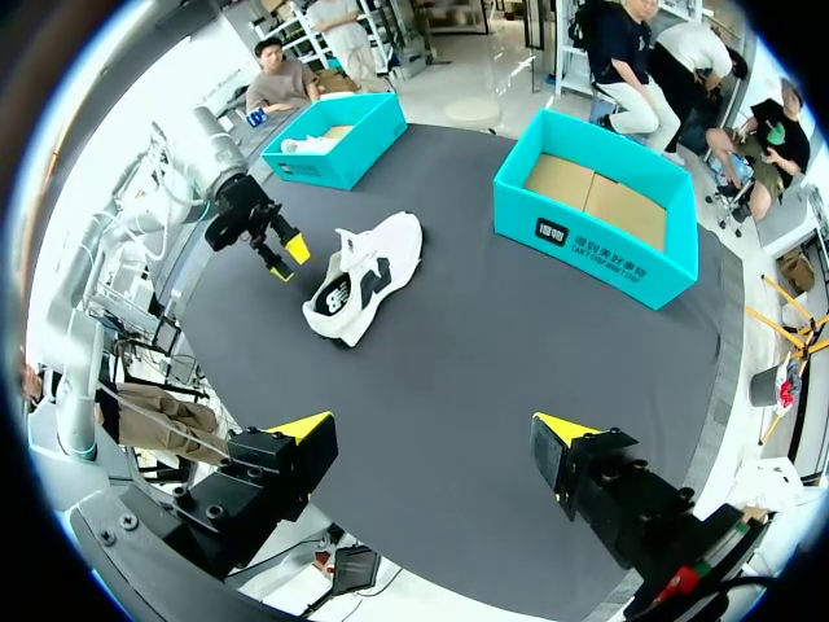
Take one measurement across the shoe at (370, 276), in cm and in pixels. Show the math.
Actual size ≈ 13.5 cm
Opposite edges: (330, 259), (398, 288)
Size in the image = √((398 − 330)² + (288 − 259)²) = 74 px
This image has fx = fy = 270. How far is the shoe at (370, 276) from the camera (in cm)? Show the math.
Distance = focal length × actual size / size in the image = 270 × 13.5 / 74 = 49.3 cm
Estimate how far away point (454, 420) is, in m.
0.424
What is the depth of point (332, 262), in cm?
44.9
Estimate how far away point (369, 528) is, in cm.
38.5
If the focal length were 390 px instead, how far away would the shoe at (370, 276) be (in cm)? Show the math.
Distance = focal length × actual size / size in the image = 390 × 13.5 / 74 = 71.1 cm
